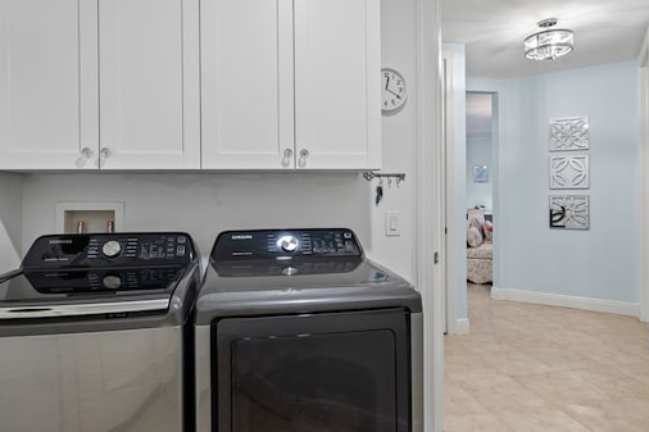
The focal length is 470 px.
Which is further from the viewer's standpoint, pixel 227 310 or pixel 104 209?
pixel 104 209

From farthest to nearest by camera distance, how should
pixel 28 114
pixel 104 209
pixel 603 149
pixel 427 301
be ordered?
pixel 603 149 > pixel 427 301 > pixel 104 209 > pixel 28 114

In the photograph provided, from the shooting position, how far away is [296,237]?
1.93m

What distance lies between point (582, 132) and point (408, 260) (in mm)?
3567

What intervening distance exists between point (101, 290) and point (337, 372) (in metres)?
0.72

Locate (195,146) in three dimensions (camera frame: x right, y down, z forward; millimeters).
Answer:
(-464, -249, 1654)

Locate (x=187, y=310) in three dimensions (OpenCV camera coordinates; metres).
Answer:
(-0.39, 0.27, 1.33)

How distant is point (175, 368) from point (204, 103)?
0.91 meters

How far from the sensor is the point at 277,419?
131 cm

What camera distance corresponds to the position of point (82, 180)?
73.2 inches

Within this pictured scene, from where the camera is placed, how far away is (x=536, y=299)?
203 inches

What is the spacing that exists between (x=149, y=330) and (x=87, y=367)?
0.17 meters

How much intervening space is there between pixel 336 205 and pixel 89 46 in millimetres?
1164

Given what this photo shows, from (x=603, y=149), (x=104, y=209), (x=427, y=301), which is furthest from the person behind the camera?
(x=603, y=149)

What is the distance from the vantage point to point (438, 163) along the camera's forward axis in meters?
2.21

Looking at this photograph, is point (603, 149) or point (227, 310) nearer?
point (227, 310)

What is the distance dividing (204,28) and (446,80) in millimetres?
2803

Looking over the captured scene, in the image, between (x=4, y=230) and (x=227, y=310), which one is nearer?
(x=227, y=310)

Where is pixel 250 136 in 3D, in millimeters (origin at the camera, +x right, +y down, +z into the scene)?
(-273, -294, 1705)

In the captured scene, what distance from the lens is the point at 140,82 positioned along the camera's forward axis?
1602mm

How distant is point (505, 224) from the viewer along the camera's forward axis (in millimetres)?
5262

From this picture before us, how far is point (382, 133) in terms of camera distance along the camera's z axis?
2164 millimetres

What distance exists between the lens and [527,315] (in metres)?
4.72
